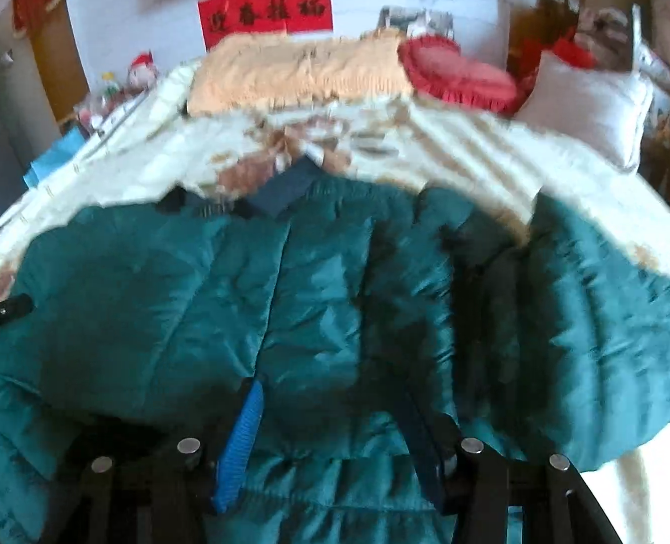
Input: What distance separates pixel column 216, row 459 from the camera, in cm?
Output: I'd say 6.3 cm.
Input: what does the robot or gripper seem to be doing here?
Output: it looks like it's handling a jacket on the bed, probably to fold it.
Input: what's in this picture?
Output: two black grippers are over a dark green quilted jacket laid out on a bed with a patterned cover, with several pillows and a red banner with chinese characters behind it.
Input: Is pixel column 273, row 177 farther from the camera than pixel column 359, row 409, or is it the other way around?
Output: Pixel column 273, row 177 sits farther back.
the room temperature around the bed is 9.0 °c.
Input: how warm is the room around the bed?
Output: 9.0 °c
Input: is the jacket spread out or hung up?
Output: spread out on the bed
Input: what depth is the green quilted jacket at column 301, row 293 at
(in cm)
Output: The depth is 16.0 cm.
